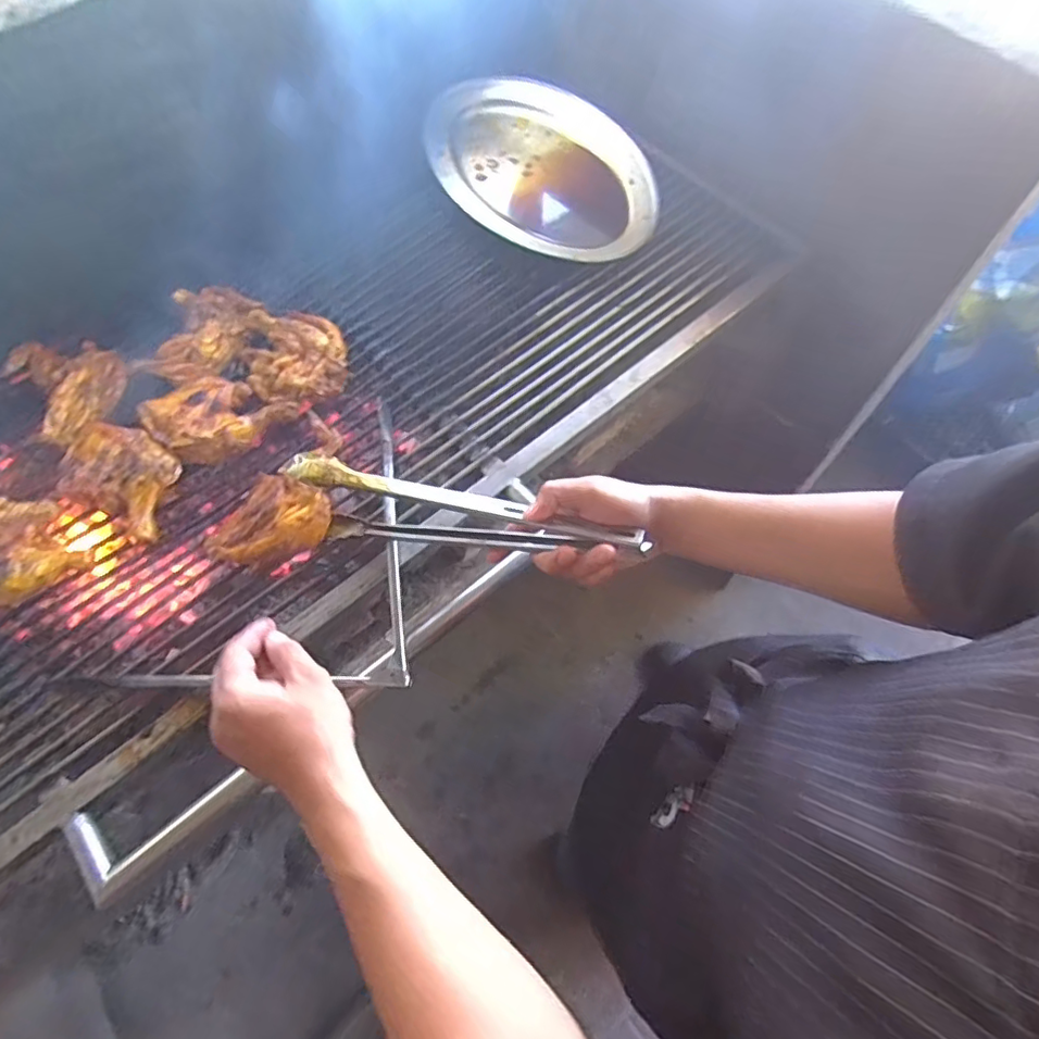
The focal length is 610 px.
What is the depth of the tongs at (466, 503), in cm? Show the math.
Edges: (283, 465), (645, 554)
Real size ~ 34.4 cm
Apparent size = sqrt((645 - 283)**2 + (554 - 465)**2) = 373 px
Depth = focal length * real size / apparent size = 610 * 34.4 / 373 = 56.3 cm
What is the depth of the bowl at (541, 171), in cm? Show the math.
Edges: (425, 121), (658, 215)
Real size ~ 33.5 cm
Apparent size = sqrt((658 - 425)**2 + (215 - 121)**2) = 251 px
Depth = focal length * real size / apparent size = 610 * 33.5 / 251 = 81.4 cm
